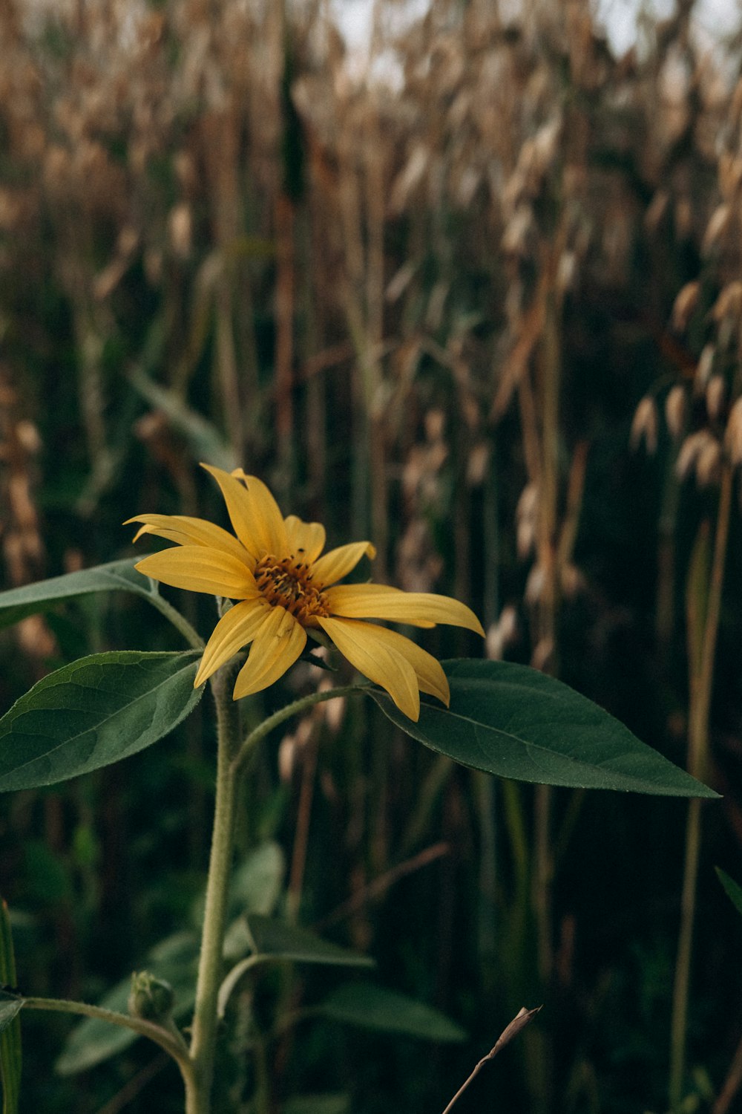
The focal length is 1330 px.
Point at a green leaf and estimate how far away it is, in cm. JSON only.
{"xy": [537, 732], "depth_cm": 33.5}
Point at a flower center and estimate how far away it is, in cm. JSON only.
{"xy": [291, 588], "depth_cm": 36.4}
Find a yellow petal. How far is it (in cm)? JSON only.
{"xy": [399, 606], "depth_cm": 35.6}
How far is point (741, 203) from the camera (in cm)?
51.0
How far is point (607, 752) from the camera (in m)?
0.325
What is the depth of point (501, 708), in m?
0.344
